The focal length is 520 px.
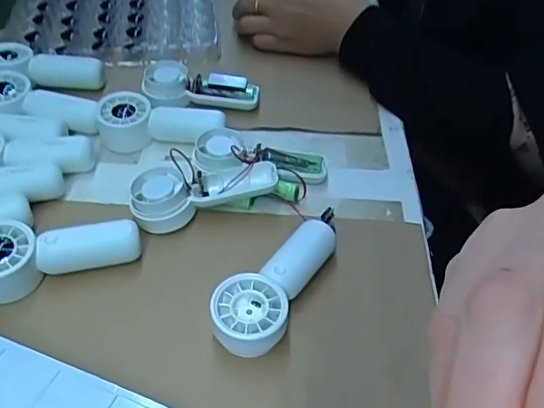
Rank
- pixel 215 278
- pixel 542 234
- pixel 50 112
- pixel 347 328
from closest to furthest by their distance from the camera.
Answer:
1. pixel 542 234
2. pixel 347 328
3. pixel 215 278
4. pixel 50 112

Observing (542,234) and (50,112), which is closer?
(542,234)

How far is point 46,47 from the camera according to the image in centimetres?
54.3

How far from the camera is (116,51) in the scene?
1.790 feet

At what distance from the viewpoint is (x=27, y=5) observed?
61.1cm

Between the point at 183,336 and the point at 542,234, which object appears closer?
the point at 542,234

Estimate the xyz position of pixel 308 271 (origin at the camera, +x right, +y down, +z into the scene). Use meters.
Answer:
(0.024, 0.044, 0.339)

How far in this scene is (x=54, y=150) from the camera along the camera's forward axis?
1.369ft

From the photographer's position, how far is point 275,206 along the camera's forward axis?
408 millimetres

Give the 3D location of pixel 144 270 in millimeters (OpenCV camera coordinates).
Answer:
(-90, 47, 366)

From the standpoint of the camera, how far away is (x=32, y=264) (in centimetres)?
33.4

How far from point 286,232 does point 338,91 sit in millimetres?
201

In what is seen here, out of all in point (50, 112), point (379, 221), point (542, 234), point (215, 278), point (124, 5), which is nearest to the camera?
point (542, 234)

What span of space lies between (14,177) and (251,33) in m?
0.296

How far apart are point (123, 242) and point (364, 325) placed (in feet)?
0.557

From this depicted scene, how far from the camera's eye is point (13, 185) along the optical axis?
0.382 meters

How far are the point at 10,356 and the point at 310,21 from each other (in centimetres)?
40.9

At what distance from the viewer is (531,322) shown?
10.1 cm

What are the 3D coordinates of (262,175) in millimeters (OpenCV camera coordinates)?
(-7, -22, 403)

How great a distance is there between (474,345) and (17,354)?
27.2cm

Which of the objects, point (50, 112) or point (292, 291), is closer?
point (292, 291)

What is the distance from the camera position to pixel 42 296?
0.344 metres

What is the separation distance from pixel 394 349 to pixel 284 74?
32.2cm
